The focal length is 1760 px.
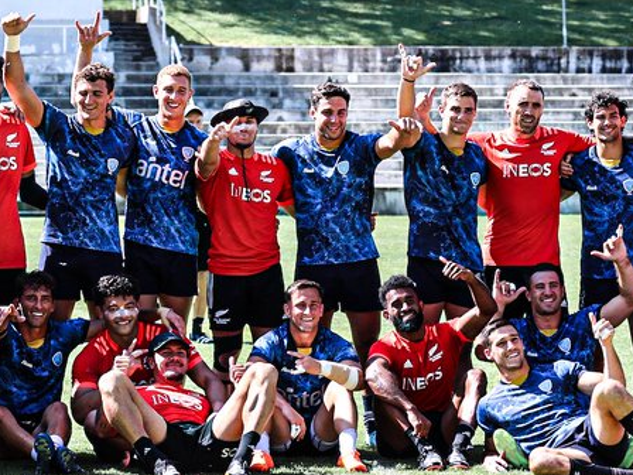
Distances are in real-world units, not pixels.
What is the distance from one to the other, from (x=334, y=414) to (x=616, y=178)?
86.1 inches

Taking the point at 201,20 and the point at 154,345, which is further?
the point at 201,20

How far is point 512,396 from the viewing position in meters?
9.50

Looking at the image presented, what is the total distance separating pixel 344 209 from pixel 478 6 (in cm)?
3182

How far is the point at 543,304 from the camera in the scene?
31.6 ft

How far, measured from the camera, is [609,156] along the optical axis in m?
10.3

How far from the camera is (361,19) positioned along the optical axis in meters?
39.5

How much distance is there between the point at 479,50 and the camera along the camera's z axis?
34.8 meters

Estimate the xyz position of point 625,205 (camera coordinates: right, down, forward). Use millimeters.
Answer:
(1804, -186, 10295)

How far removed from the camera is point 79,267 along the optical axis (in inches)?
399

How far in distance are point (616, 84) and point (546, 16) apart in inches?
341

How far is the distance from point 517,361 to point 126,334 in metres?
2.10

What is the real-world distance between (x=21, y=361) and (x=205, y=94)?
21.3m

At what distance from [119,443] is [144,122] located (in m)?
1.91

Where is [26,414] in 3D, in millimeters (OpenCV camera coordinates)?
(-1584, 967, 9632)

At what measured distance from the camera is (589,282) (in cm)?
1031

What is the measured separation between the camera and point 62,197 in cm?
1012

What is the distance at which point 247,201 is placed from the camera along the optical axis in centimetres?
1029

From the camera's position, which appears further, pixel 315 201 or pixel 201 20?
pixel 201 20

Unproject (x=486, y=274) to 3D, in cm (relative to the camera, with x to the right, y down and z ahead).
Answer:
(103, 23, 1066)
